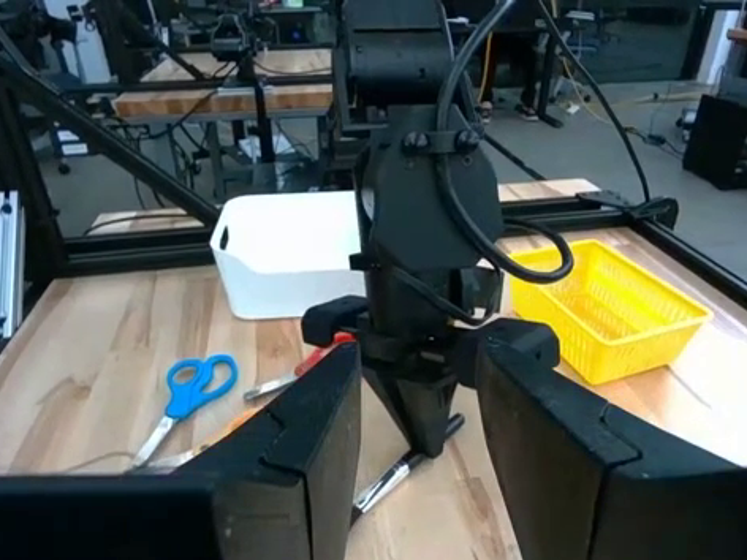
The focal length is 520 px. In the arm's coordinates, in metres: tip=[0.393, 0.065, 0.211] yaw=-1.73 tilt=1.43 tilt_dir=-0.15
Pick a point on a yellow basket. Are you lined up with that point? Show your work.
Yellow basket: at (624, 321)
Spot straight below the gripper: below the image
Offset right in the image ≈ 0.210 m
Offset up in the image ≈ 0.324 m
Image right, in the arm's axes = (cos(yaw), sin(yaw)) = (cos(-1.73), sin(-1.73)) = (-0.159, -0.987)
Image up, in the arm's axes = (-sin(yaw), cos(yaw)) = (0.987, -0.159)
Move = offset right × image right + offset up × image up = 0.210 × (-0.159, -0.987) + 0.324 × (0.987, -0.159) = (0.286, -0.259) m
New position = tip + move = (0.393, 0.065) + (0.286, -0.259) = (0.679, -0.194) m
Length of the move = √(0.286² + (-0.259)²) = 0.386 m
Lined up (within 0.02 m)? 0.386 ≥ 0.02, so no
